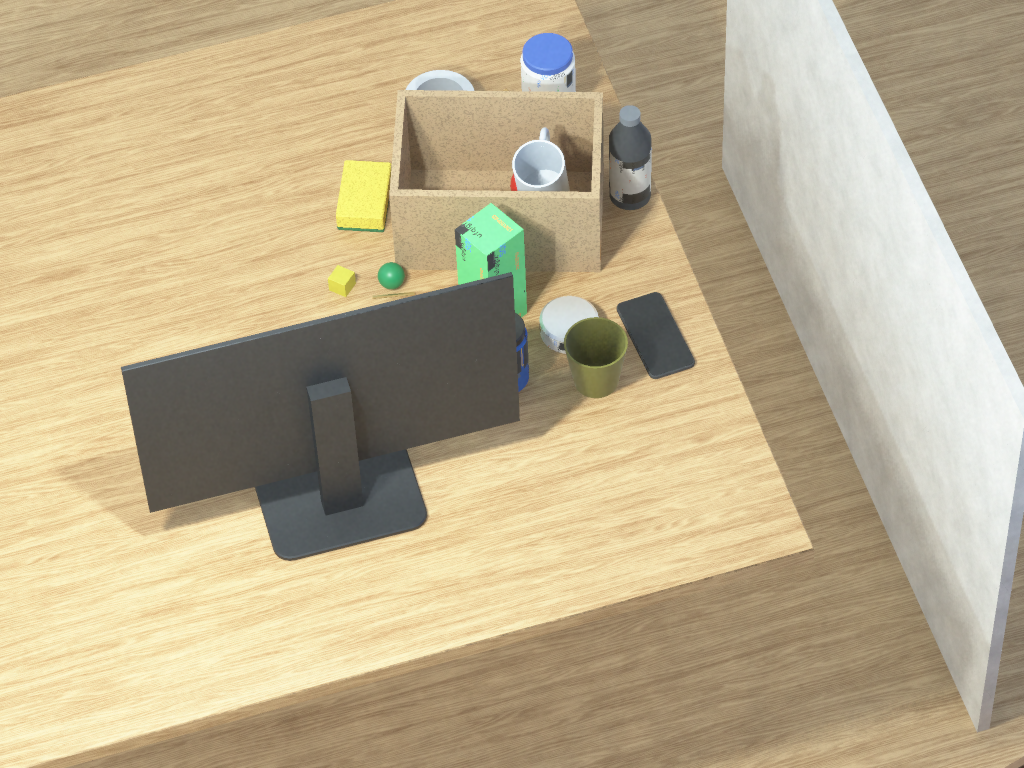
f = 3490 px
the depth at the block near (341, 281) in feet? 16.6 feet
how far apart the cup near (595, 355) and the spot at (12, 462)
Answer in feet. 2.8 feet
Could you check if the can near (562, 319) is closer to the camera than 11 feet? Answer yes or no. No
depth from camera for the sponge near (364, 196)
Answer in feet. 16.9 feet
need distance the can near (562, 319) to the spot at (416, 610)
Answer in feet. 1.7 feet
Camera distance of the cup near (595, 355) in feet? 16.4 feet
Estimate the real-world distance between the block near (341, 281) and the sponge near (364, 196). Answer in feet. 0.5 feet
